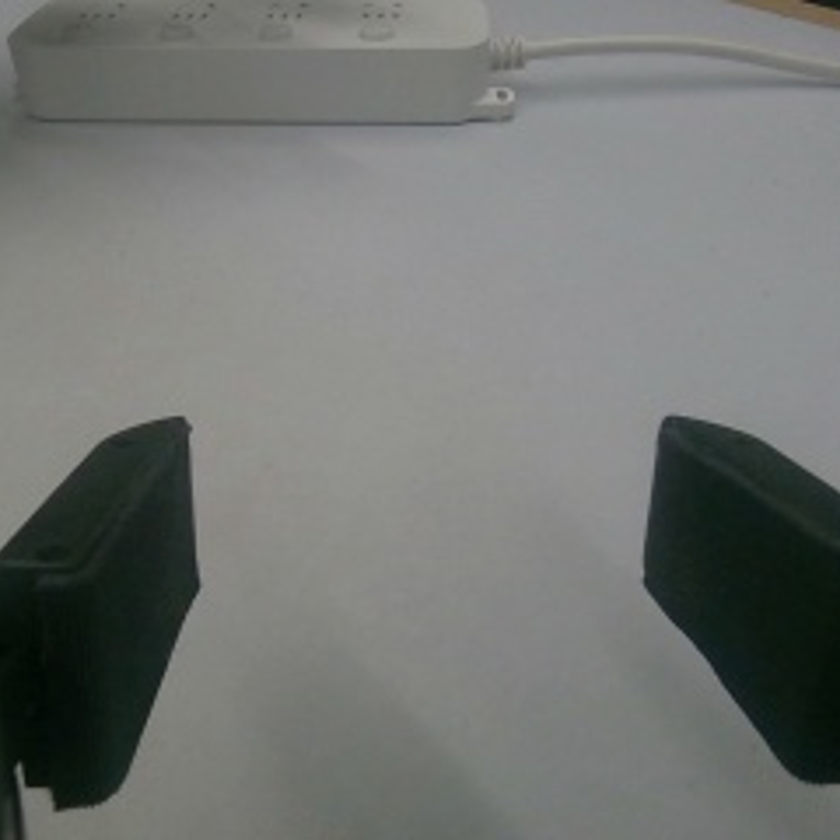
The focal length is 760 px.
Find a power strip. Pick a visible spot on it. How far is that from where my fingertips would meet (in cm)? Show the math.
Where the fingertips would meet: at (401, 463), depth ≈ 11.2 cm
Power strip: at (117, 61), depth ≈ 31.1 cm
Ahead = object depth − fingertip depth = 31.1 − 11.2 = 19.9 cm
Right of the fingertips ≈ -10.1 cm
Down from the fingertips ≈ -15.4 cm
Distance = √(ahead² + right² + down²) = √(19.9² + (-10.1)² + (-15.4)²) = 27.1 cm
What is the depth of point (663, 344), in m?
0.214
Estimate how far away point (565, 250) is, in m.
0.248
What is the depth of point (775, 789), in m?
0.130
